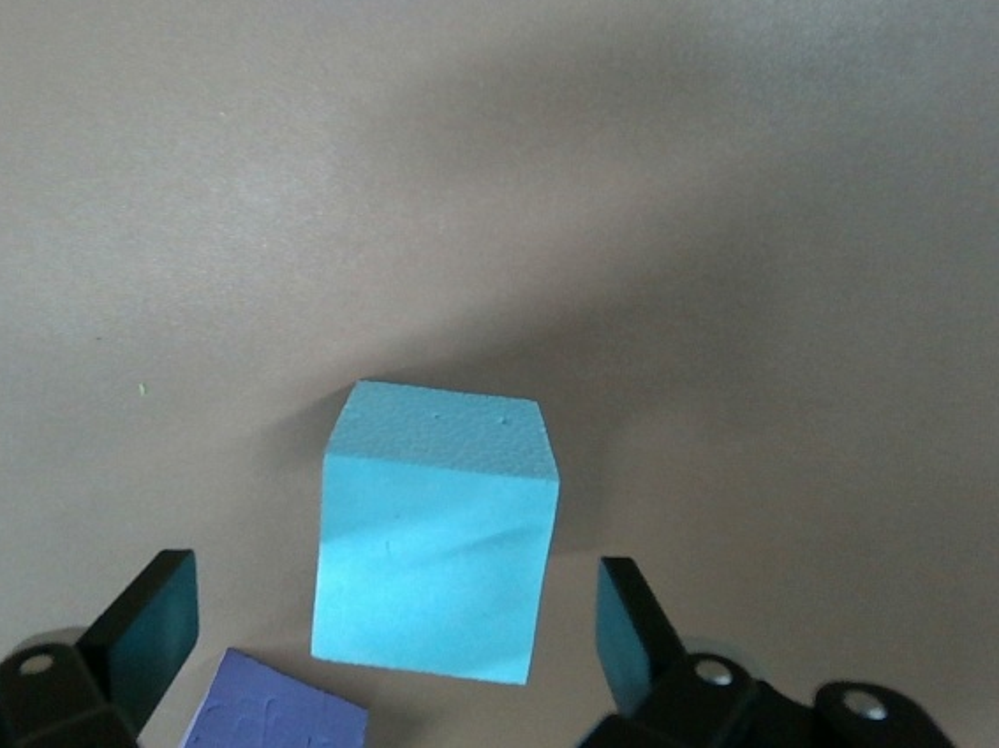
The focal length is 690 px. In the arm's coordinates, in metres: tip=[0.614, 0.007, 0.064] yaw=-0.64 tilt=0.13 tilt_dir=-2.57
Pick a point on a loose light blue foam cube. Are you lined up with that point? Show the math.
Loose light blue foam cube: at (436, 537)
Where the gripper would land: (403, 562)
Gap right in the image ≈ 0.008 m
Gap up in the image ≈ 0.007 m
Image right, in the arm's axes = (cos(yaw), sin(yaw)) = (cos(-0.64), sin(-0.64)) = (0.802, -0.597)
Image up, in the arm's axes = (-sin(yaw), cos(yaw)) = (0.597, 0.802)
Move = gap right * image right + gap up * image up = 0.008 * (0.802, -0.597) + 0.007 * (0.597, 0.802) = (0.011, 0.001) m
Goal = tip + move = (0.614, 0.007) + (0.011, 0.001) = (0.625, 0.008) m
Distance to move = sqrt(0.011^2 + 0.001^2) = 0.011 m
Lined up (within 0.02 m)? 0.011 < 0.02, so yes
